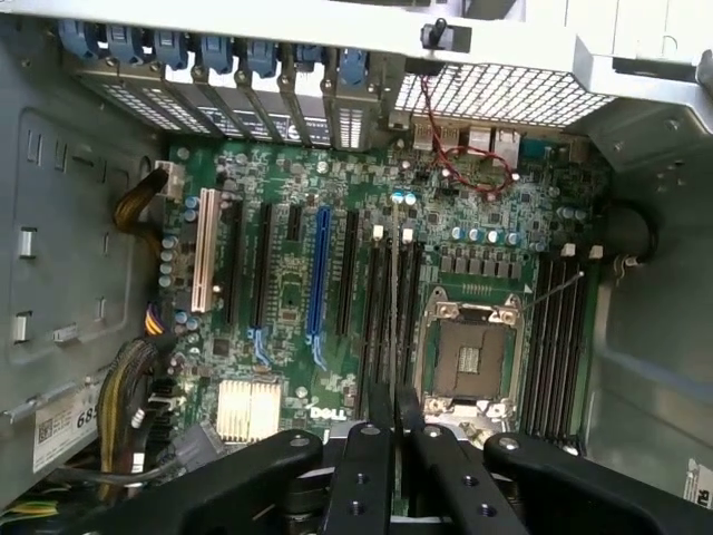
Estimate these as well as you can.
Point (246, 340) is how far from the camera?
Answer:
327 mm
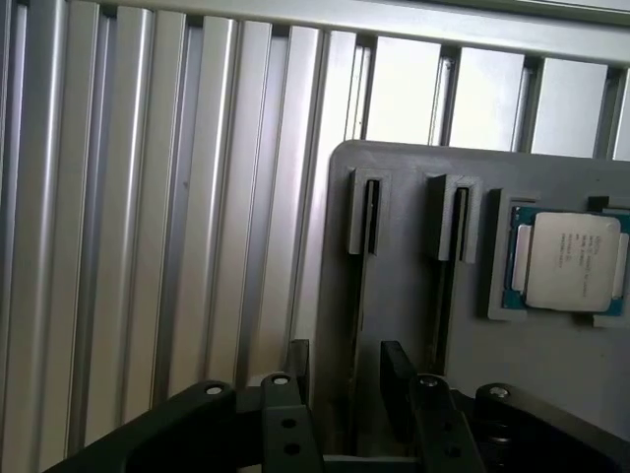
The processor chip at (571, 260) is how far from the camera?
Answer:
164 mm
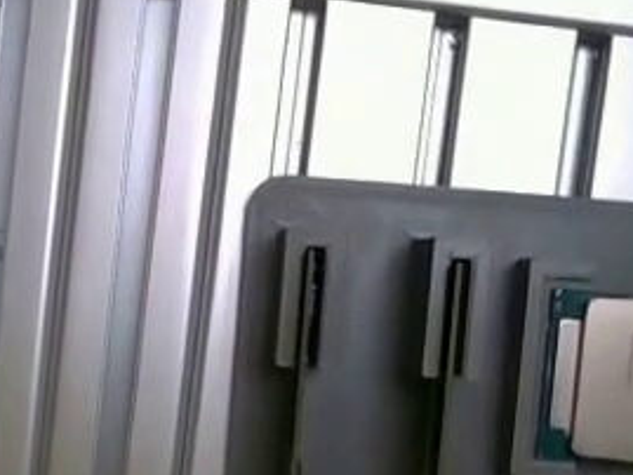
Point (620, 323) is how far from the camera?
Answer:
246 mm
